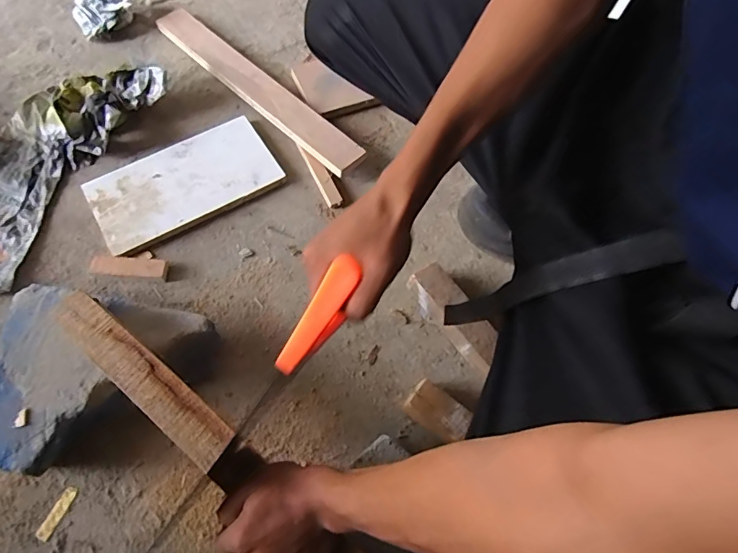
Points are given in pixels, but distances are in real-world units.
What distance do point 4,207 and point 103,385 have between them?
0.351 m

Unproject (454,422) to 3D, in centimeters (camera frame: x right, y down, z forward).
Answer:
(9.6, 17.0, 54.3)

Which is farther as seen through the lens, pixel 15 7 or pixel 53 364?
pixel 15 7

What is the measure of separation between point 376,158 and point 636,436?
1.978 ft

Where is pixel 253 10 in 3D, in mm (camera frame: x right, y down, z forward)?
(-219, -502, 844)

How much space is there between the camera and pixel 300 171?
2.340ft

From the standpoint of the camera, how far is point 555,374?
0.358 metres

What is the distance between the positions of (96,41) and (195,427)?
2.342ft

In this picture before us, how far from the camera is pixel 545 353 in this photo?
1.205 feet

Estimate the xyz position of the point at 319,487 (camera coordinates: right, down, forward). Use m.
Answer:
(-0.042, 0.174, 0.374)

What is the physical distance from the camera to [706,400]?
12.46 inches

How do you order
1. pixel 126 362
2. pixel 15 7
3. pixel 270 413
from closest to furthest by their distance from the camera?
pixel 126 362 < pixel 270 413 < pixel 15 7

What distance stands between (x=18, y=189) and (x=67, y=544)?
490mm

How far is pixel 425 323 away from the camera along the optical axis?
636 mm

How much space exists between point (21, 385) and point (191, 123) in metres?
0.463

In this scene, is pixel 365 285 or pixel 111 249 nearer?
pixel 365 285

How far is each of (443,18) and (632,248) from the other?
0.326 m

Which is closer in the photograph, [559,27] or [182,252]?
[559,27]

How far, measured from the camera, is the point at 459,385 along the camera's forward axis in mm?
608

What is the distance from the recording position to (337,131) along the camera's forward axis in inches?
28.06

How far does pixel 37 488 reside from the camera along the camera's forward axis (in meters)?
0.490

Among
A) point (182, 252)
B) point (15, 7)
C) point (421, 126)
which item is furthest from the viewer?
point (15, 7)

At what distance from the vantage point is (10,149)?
648 mm
